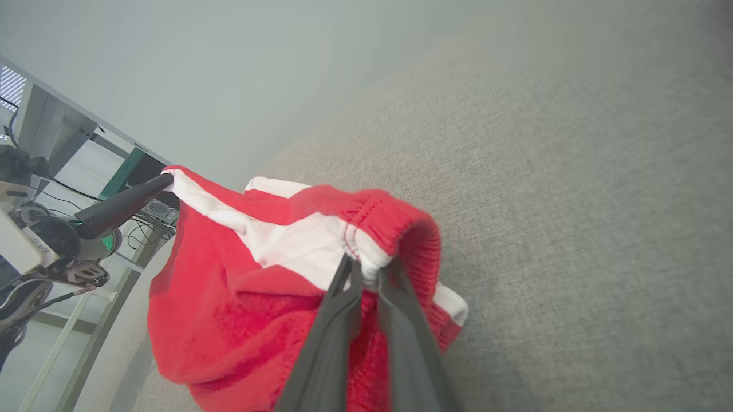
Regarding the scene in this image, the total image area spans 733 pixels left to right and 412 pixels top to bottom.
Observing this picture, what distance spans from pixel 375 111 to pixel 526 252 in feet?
0.683

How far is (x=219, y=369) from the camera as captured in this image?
0.501 ft

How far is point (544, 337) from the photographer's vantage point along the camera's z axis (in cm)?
9.8

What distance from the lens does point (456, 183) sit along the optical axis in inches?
6.11

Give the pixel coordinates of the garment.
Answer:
(229, 321)

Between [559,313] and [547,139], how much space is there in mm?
84

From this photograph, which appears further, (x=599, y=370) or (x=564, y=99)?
(x=564, y=99)

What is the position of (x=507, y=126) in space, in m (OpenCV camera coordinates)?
(0.078, -0.057, 0.153)

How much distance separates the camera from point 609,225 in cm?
10.1

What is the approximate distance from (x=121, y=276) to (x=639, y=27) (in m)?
2.551

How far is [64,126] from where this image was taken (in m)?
0.916

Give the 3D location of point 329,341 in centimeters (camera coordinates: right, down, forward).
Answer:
(-0.9, 2.7, 6.7)

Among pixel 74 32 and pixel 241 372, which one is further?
pixel 74 32

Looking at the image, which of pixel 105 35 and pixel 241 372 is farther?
pixel 105 35

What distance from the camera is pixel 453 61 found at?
228mm

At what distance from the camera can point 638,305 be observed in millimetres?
86

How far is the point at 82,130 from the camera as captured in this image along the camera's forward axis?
1.141 m

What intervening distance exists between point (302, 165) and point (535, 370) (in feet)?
0.955
